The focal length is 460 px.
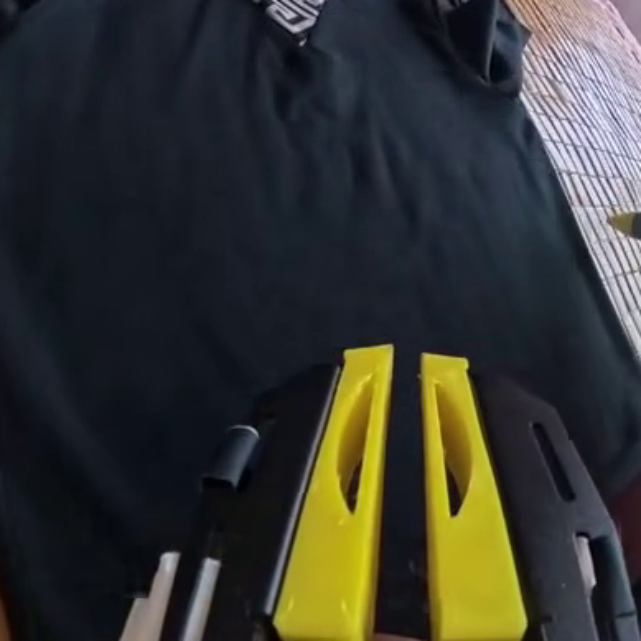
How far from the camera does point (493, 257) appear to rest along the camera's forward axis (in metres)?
0.356

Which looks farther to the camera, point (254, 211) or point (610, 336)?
point (610, 336)

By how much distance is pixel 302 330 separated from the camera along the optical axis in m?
0.264

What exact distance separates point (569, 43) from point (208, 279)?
2.684 feet

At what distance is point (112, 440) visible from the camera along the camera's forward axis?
20.3 cm

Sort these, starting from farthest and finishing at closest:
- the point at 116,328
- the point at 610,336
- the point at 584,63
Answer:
1. the point at 584,63
2. the point at 610,336
3. the point at 116,328

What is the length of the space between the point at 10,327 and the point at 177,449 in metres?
0.099

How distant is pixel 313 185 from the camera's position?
30.5 centimetres

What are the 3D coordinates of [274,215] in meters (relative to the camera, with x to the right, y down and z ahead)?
(-0.029, -0.064, 0.284)

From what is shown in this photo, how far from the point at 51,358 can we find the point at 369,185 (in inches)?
9.15

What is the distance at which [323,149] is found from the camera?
1.052 feet

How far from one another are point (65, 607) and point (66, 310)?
134mm

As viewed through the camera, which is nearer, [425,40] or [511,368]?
[511,368]

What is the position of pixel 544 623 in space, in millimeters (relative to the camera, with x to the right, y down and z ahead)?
(31, 45, 53)

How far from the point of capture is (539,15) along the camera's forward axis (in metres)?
0.667

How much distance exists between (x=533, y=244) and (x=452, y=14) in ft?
1.016

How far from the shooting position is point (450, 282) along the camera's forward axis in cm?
32.7

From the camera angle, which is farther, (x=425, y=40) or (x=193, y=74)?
(x=425, y=40)

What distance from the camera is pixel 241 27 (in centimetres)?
33.4

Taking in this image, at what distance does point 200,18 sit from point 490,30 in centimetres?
32.1

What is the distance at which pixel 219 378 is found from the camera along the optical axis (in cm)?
23.5

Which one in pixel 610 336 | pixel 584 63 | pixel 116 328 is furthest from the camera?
pixel 584 63

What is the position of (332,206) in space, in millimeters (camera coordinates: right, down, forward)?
(6, -75, 305)
